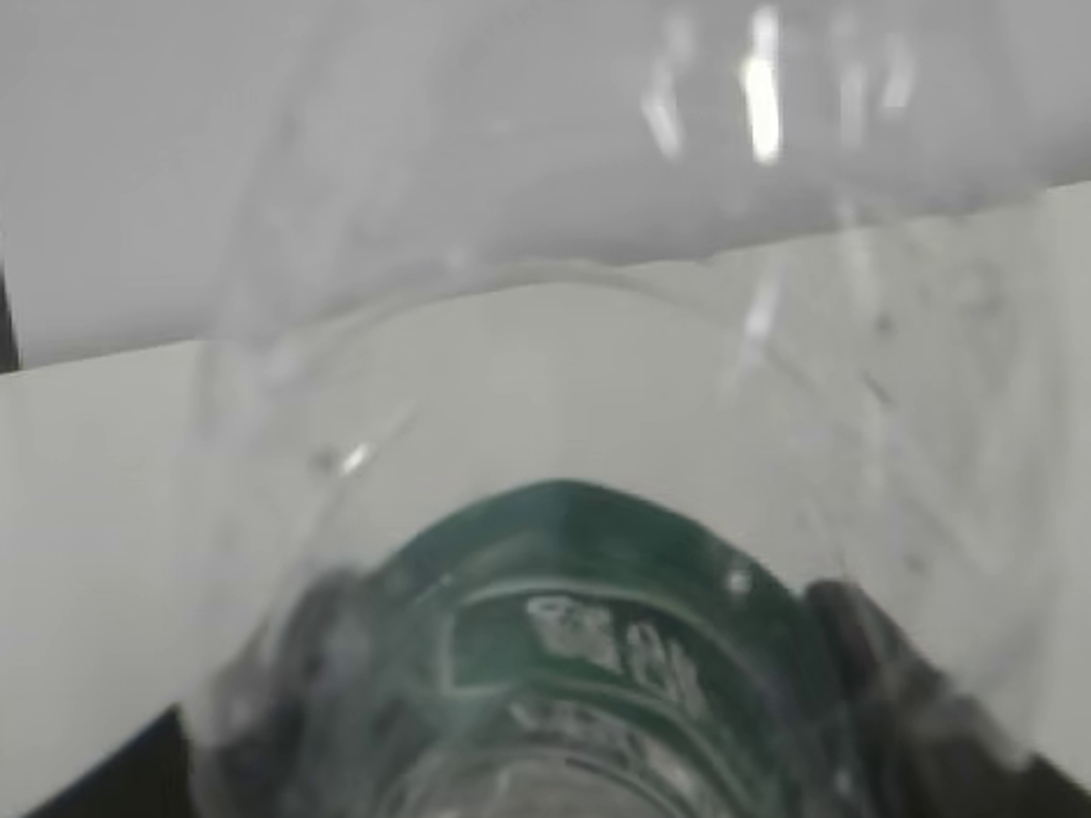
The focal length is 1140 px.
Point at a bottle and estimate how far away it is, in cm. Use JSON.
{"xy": [608, 174], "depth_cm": 33.2}
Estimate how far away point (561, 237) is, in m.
0.334
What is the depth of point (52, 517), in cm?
22.1
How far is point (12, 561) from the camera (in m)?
0.210
